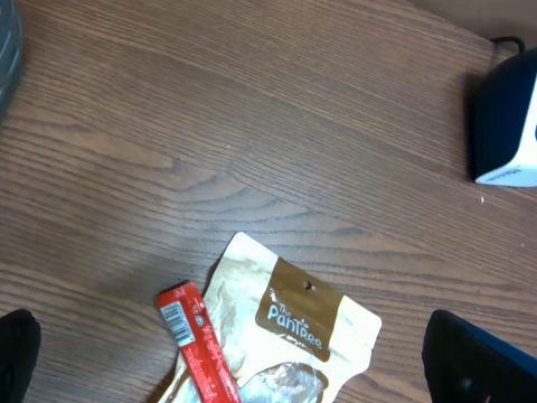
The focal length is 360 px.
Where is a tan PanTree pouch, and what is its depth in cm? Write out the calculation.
Pixel: (297, 334)
Edges: (206, 294), (347, 380)
Apparent size = sqrt((347 - 206)**2 + (380 - 294)**2) = 165 px
Actual size ~ 13.7 cm
Distance from the camera = focal length * actual size / apparent size = 360 * 13.7 / 165 = 29.9 cm
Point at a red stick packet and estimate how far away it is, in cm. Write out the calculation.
Pixel: (180, 302)
Edges: (183, 355), (217, 340)
Apparent size = sqrt((217 - 183)**2 + (355 - 340)**2) = 37 px
Actual size ~ 2.8 cm
Distance from the camera = focal length * actual size / apparent size = 360 * 2.8 / 37 = 27.2 cm
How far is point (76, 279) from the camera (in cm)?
28.2
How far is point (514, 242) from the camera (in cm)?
37.2
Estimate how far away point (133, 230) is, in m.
0.30
